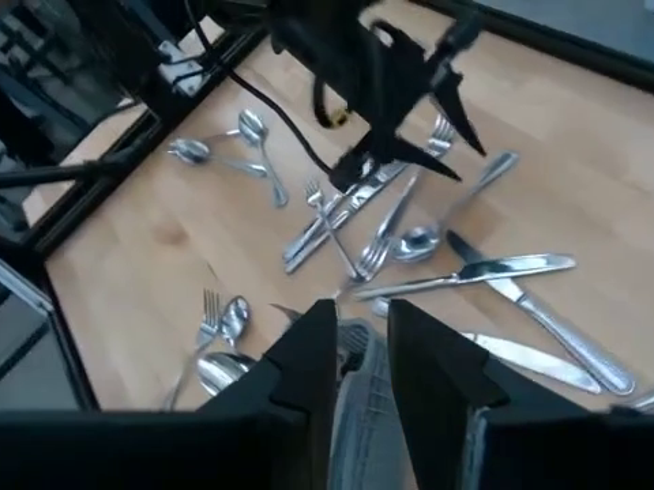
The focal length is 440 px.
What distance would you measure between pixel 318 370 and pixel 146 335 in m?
0.592

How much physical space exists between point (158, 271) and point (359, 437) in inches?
17.59

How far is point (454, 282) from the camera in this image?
45.9 centimetres

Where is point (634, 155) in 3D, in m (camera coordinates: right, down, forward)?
(0.306, -0.089, 0.441)

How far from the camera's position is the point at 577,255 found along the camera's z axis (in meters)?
0.425

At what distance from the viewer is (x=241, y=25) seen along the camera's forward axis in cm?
77.1

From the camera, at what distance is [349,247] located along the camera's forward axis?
20.80 inches

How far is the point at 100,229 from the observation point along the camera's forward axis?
2.402 ft

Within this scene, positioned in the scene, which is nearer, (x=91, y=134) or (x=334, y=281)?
(x=334, y=281)

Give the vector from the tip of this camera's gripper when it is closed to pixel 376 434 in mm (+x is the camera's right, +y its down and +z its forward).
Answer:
(27, 121, 214)

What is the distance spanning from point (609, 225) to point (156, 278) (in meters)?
0.562

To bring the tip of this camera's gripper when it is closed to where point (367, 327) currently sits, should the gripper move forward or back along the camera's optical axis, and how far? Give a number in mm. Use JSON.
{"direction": "forward", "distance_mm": 202}

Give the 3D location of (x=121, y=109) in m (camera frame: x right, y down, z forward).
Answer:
(-0.392, -0.259, 0.841)

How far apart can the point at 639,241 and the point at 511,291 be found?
0.399 feet

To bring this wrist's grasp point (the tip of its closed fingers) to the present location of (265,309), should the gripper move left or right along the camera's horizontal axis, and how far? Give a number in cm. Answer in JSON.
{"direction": "left", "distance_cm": 8.5}

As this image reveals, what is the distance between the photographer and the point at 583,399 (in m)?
0.377

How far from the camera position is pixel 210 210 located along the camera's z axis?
64.5 cm

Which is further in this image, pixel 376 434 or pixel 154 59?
pixel 154 59

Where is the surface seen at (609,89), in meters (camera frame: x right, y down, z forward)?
(0.306, -0.169, 0.478)

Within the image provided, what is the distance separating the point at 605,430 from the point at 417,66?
352 mm

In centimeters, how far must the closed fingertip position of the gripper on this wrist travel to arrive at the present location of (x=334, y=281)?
40.9

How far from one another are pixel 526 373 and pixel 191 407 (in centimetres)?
36.7

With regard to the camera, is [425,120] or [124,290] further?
[124,290]

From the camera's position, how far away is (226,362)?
0.349 m

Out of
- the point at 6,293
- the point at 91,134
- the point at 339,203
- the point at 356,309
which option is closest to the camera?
the point at 356,309

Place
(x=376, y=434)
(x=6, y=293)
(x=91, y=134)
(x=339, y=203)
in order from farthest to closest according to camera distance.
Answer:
(x=91, y=134) > (x=6, y=293) > (x=339, y=203) > (x=376, y=434)

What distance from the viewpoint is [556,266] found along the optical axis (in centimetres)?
42.6
